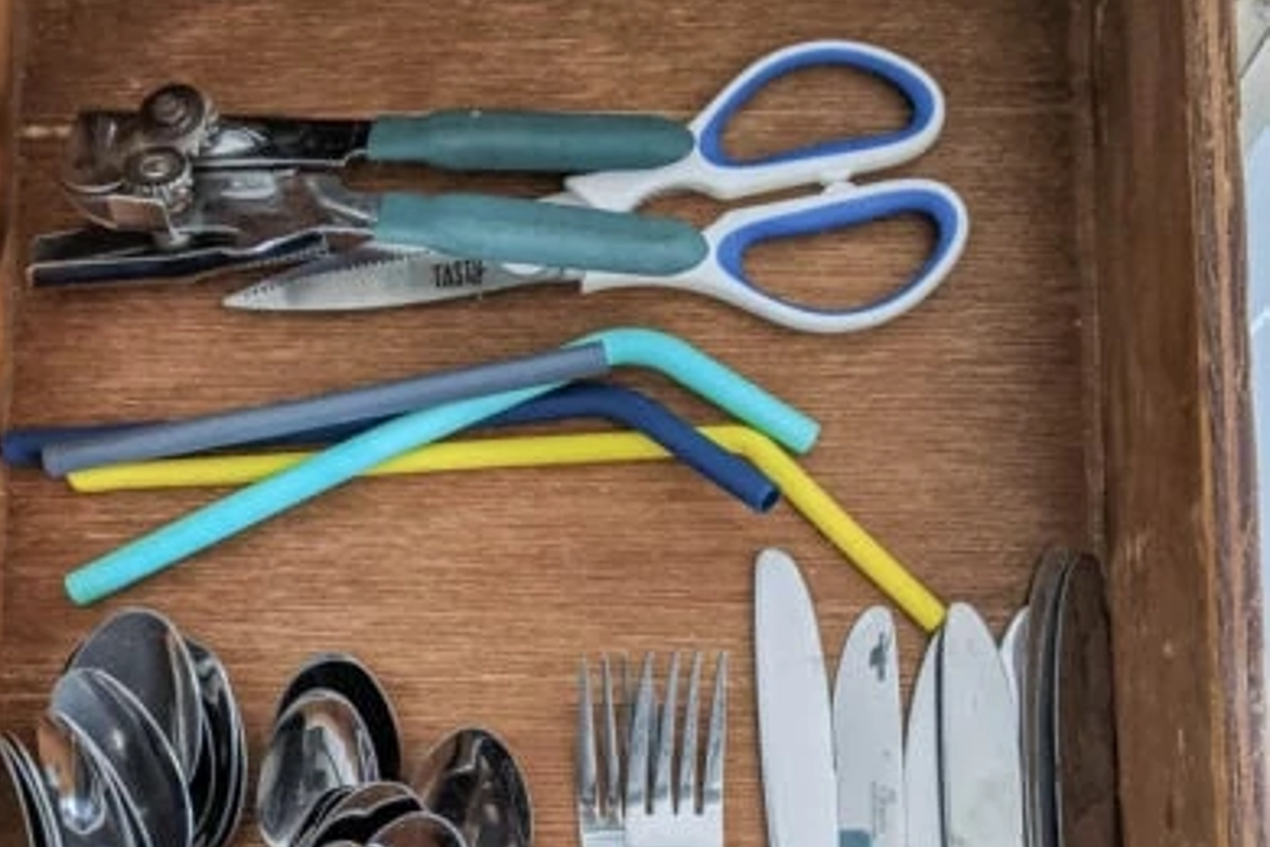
Depth of the yellow straw seen at (564, 460) from the viewer in cm? No need to be exact.
84 centimeters
If I'm looking through this camera, how far away is the surface at (480, 744) in cm? No need to be exact.
82 centimeters
If I'm looking through this camera, how far away is the surface at (398, 43) in cm? No need to be exact.
87 centimeters
Give me the depth of the surface at (1063, 1). Answer in cm. No need to be exact.
86 centimeters
